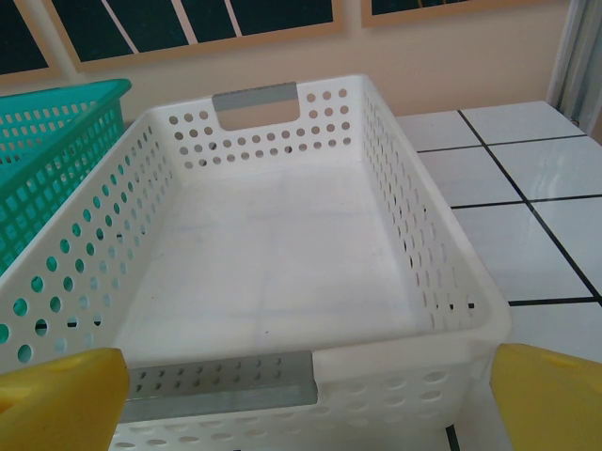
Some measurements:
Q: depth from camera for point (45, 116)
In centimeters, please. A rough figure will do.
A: Close to 38 centimeters.
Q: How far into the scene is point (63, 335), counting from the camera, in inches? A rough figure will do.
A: It's roughly 7 inches from the lens.
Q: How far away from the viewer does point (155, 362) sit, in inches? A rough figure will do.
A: It's 9 inches away.
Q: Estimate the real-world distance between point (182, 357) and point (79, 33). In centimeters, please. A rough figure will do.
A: That's roughly 42 centimeters.
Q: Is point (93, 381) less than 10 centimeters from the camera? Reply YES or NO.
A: YES
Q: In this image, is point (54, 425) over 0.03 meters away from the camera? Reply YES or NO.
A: YES
